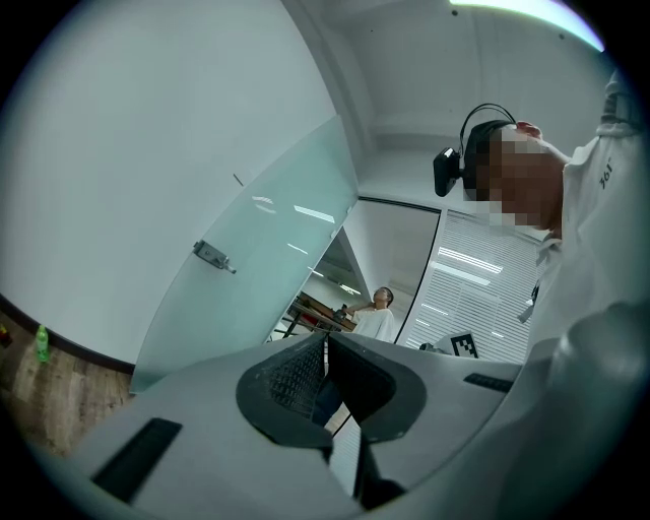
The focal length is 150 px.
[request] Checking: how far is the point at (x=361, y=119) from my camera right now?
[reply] 156.4 cm
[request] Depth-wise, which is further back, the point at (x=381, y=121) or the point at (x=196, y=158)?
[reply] the point at (x=381, y=121)
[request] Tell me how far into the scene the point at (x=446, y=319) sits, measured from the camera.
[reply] 85.0 cm
